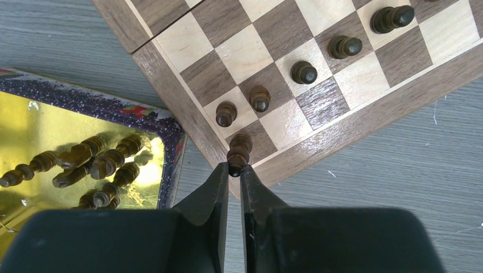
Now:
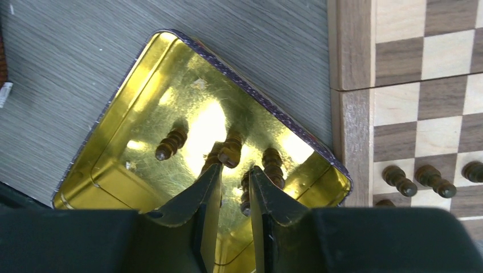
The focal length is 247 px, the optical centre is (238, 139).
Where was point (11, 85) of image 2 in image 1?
out of view
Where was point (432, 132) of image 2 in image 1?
[236, 53]
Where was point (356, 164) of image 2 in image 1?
[189, 116]
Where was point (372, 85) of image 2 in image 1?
[150, 35]
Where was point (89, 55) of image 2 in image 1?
out of view
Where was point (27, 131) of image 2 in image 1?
out of view
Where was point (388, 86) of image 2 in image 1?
[165, 29]
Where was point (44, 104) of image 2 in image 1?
out of view
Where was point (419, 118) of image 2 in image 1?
[214, 45]
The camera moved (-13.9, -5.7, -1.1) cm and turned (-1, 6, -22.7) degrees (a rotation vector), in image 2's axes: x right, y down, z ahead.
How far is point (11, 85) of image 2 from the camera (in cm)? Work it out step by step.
Same point in image 1: out of view, so can't triangulate
Depth ≈ 21.6 cm
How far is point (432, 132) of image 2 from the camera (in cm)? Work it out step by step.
Same point in image 1: (236, 53)
Lens distortion: small
Without the rotation = (236, 53) rotated by (1, -6, 22.7) degrees = (245, 49)
Disparity in x = 245 − 432 = -187 px
Pixels from centre = 245 − 238 = 7 px
Depth = (focal length × move right − pixels from centre × move ahead) / disparity = (247 × (-13.9) − 7 × (-1.1)) / (-187) = (-3433.3 − (-7.7)) / (-187) = -3425.6 / (-187) = 18.3 cm
